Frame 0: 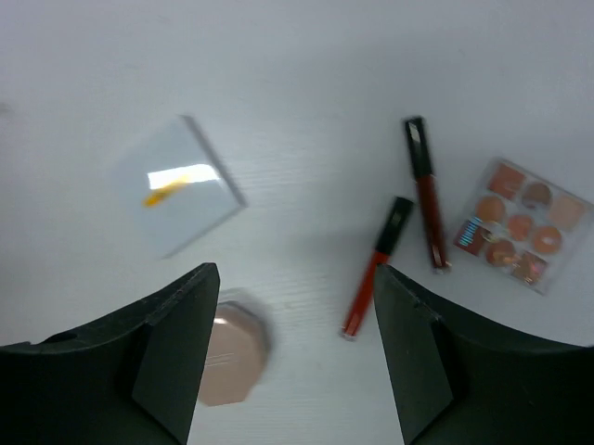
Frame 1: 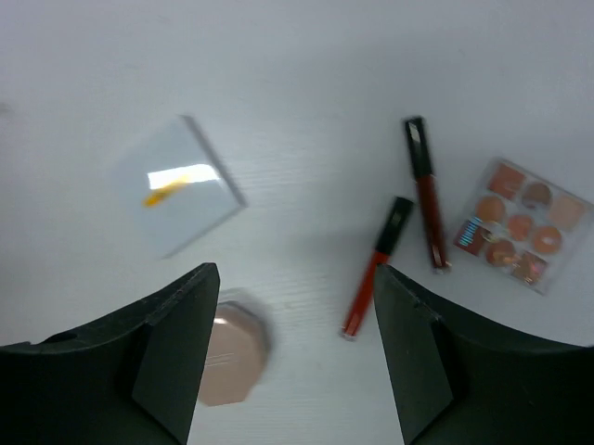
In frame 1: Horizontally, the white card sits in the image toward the left.
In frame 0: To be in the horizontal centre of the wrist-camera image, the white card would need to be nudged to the right.
